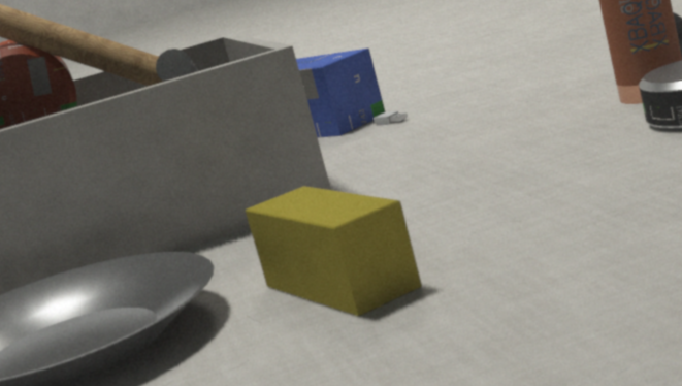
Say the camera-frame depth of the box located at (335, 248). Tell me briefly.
Close to 58.8 centimetres.
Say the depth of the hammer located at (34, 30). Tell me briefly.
Close to 88.1 centimetres.
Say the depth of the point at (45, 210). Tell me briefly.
Close to 78.9 centimetres.
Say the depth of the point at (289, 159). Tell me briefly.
Close to 82.9 centimetres.
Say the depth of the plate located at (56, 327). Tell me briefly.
Close to 70.2 centimetres.
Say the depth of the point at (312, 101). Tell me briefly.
Close to 108.9 centimetres.
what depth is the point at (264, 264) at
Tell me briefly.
I'd estimate 67.5 centimetres.
